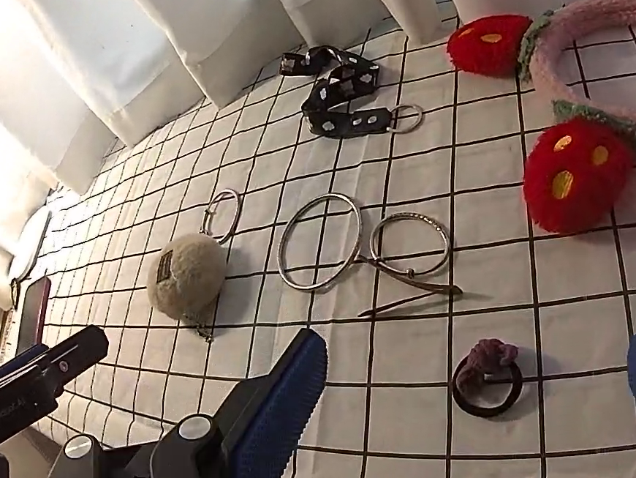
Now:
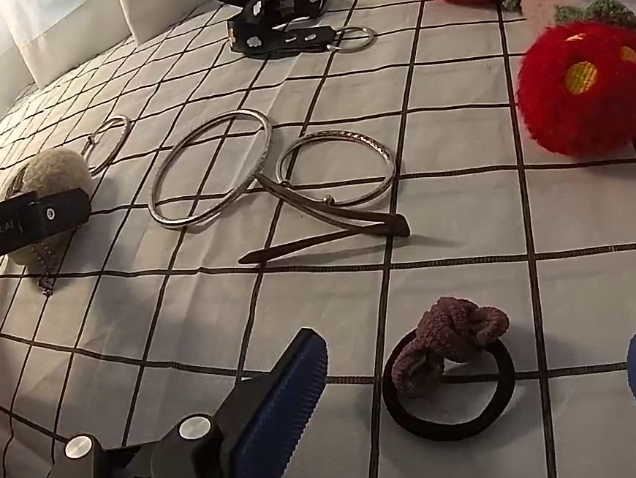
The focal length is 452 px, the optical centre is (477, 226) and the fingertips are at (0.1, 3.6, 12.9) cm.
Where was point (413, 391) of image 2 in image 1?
[468, 390]
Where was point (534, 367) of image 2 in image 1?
[535, 374]
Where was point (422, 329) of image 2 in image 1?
[470, 358]
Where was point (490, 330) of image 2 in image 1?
[507, 357]
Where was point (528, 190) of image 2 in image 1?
[535, 257]
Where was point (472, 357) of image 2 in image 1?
[499, 371]
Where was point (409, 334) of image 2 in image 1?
[463, 360]
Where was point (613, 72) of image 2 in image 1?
[586, 176]
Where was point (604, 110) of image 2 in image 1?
[578, 207]
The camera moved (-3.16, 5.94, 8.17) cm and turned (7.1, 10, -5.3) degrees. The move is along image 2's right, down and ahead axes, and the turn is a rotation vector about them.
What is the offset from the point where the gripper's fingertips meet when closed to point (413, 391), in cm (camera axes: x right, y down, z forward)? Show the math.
In image 1: (468, 390)
Lens distortion: small
Without the rotation = (468, 390) rotated by (-7.1, -10, 5.3) degrees = (366, 456)
Disparity in y = 456 − 391 = 65 px
Pixels from centre = 456 − 226 = 230 px
Depth = (focal length × move down − pixels from centre × move ahead) / disparity = (452 × 5.94 − 230 × 8.17) / 65 = (2684.88 − 1879.1) / 65 = 805.78 / 65 = 12.4 cm
Right of the camera ≈ -1.9 cm
Down from the camera ≈ 4.7 cm
Offset = (right, down, depth) − fingertips = (-1.9, 4.7, 12.4) − (0.1, 3.6, 12.9) = (-2.0, 1.1, -0.5) cm
Between the fingers? yes
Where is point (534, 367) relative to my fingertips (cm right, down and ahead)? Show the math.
In image 1: (535, 374)
Lens distortion: small
Without the rotation = (535, 374) rotated by (-7.1, -10, 5.3) degrees = (439, 439)
Disparity in x = 439 − 534 = -95 px
Pixels from centre = 439 − 477 = -38 px
Depth = (focal length × move right − pixels from centre × move ahead) / disparity = (452 × (-3.16) − (-38) × 8.17) / (-95) = (-1428.32 − (-310.46)) / (-95) = -1117.86 / (-95) = 11.8 cm
Right of the camera = (x − centre x) × depth / focal length = (534 − 477) × 11.8 / 452 = 1.5 cm
Down from the camera = (y − centre y) × depth / focal length = (367 − 226) × 11.8 / 452 = 3.7 cm
Offset = (right, down, depth) − fingertips = (1.5, 3.7, 11.8) − (0.1, 3.6, 12.9) = (1.4, 0.1, -1.1) cm
Between the fingers? yes
